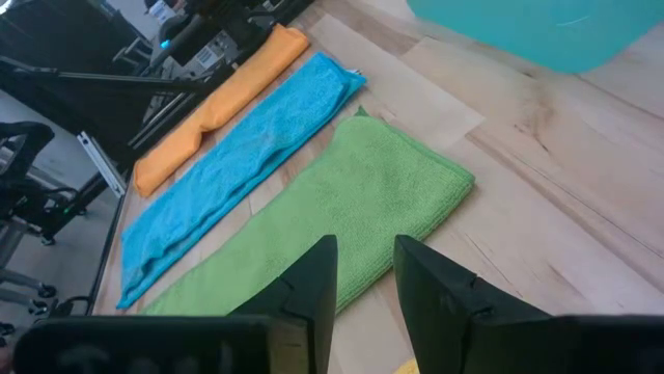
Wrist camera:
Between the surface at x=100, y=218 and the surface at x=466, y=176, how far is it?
Close to 70.8 cm.
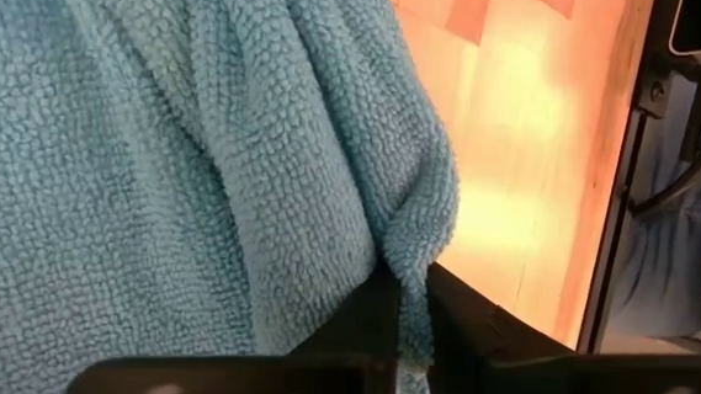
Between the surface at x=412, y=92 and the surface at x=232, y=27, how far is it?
Close to 4.3 cm.
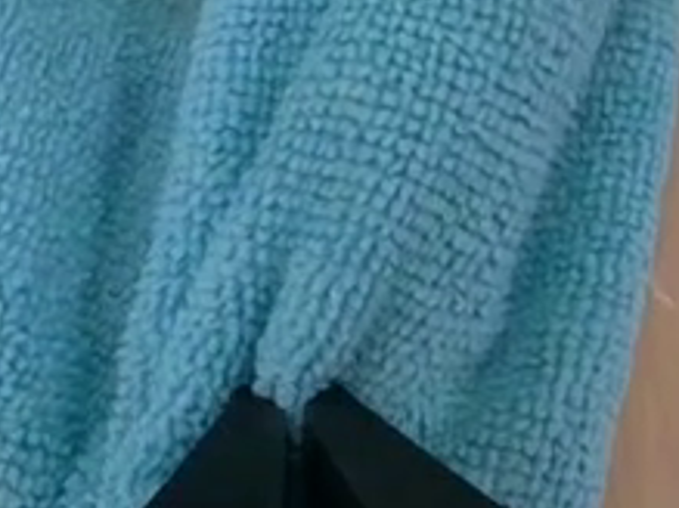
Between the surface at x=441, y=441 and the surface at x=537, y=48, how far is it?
Close to 4.2 cm.
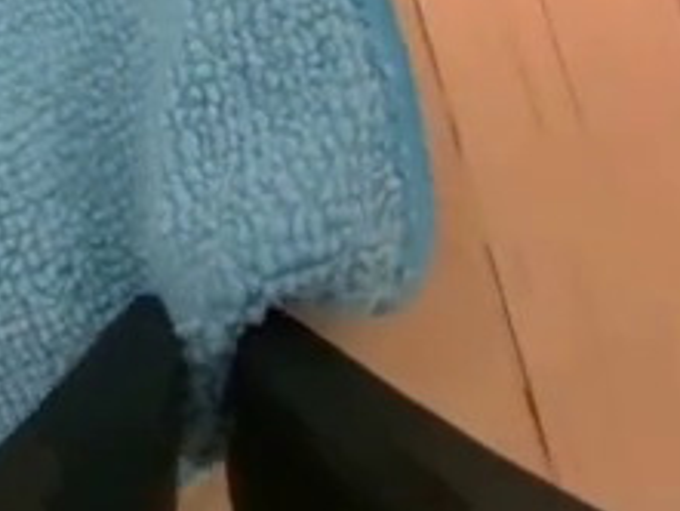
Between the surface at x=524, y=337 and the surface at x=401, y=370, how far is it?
Close to 1.4 cm.
